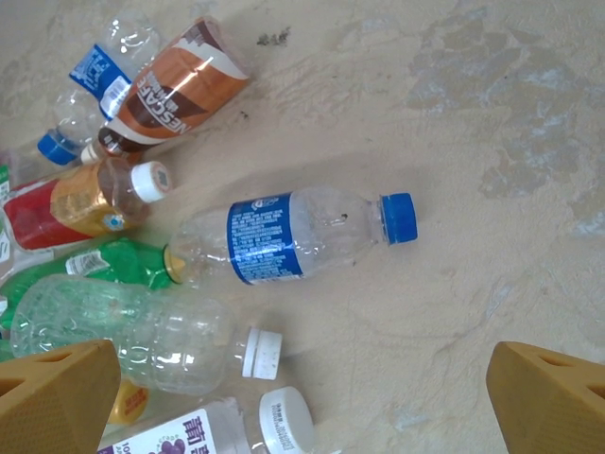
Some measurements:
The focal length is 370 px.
For the fingertips to be even with the blue-capped bottle near (301, 234), the arm must advance 124 mm.
The white cap near (285, 415) lies roughly 140 mm from the fingertips.
Measured sideways from the fingers, the position of the blue-capped bottle near (301, 234) is 2 mm to the left.
